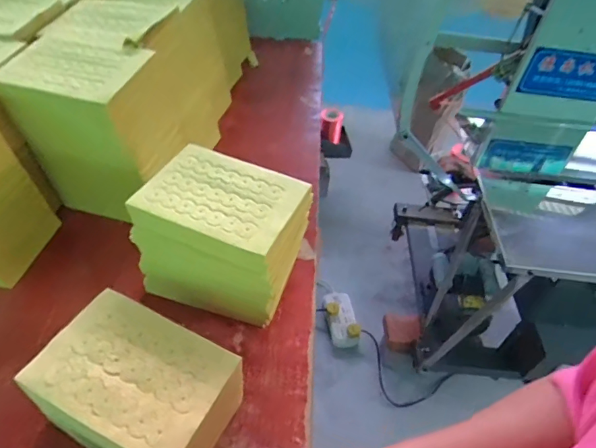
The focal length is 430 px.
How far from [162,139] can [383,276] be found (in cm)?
128.0

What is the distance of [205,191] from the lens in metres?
0.463

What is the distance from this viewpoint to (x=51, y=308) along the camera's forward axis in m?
0.523

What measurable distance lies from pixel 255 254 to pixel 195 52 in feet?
1.395

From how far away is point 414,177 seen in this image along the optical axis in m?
2.094

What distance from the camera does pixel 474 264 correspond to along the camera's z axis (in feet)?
4.245

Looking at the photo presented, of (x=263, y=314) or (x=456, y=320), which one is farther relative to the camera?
(x=456, y=320)

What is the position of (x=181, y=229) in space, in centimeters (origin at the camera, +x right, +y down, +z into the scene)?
(-11.7, 0.6, 43.1)

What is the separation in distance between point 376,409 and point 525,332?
49.1cm

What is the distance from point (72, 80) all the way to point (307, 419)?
1.534 feet

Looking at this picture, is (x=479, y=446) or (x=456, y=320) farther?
(x=456, y=320)

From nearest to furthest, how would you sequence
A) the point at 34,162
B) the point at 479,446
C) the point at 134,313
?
1. the point at 479,446
2. the point at 134,313
3. the point at 34,162

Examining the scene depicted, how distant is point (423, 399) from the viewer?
1.355 m

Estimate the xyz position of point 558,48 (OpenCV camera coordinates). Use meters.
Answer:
(0.646, -0.434, 1.071)

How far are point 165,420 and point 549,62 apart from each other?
1191 millimetres

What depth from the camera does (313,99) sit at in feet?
2.971

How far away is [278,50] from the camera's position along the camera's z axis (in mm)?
975

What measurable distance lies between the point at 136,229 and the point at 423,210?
4.402ft

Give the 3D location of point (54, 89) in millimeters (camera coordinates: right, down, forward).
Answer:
(-278, -154, 494)

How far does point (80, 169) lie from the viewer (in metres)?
0.593

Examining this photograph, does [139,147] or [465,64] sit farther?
[465,64]

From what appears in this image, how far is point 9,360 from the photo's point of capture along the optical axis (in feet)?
1.569

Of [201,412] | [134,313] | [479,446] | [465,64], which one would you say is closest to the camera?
[479,446]
